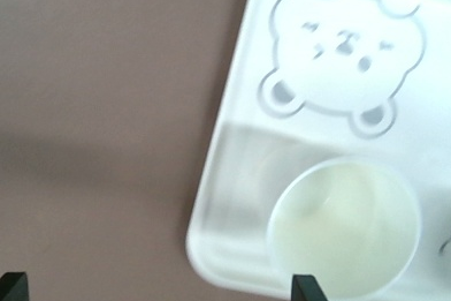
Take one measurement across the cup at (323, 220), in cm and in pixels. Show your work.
Actual span ≈ 9.1 cm
Opposite edges: (275, 203), (413, 252)
Apparent span = √((413 - 275)² + (252 - 203)²) = 146 px
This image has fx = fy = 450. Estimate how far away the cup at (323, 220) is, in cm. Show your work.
Distance from the camera = focal length · actual span / apparent span = 450 · 9.1 / 146 = 28.0 cm
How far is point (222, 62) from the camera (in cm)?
28.3
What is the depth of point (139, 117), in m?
0.287
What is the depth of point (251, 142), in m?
0.290
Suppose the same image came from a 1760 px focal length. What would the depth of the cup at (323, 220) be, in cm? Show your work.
Distance from the camera = focal length · actual span / apparent span = 1760 · 9.1 / 146 = 109.7 cm
